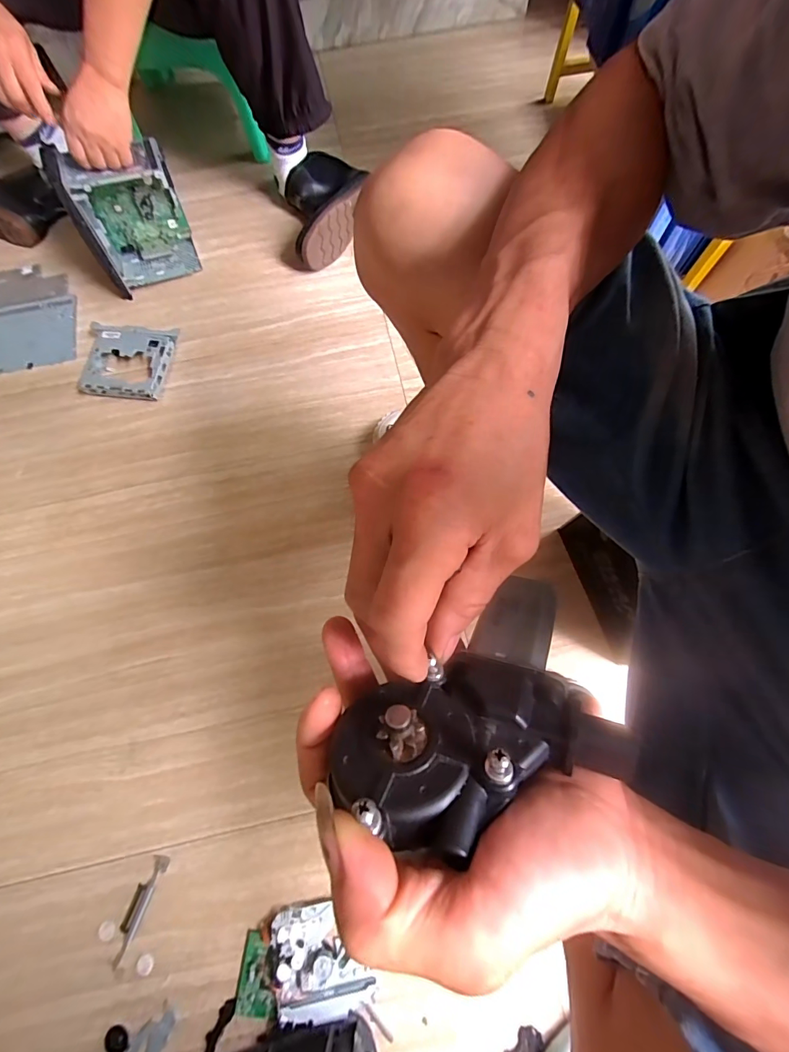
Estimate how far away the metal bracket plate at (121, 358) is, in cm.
74.1
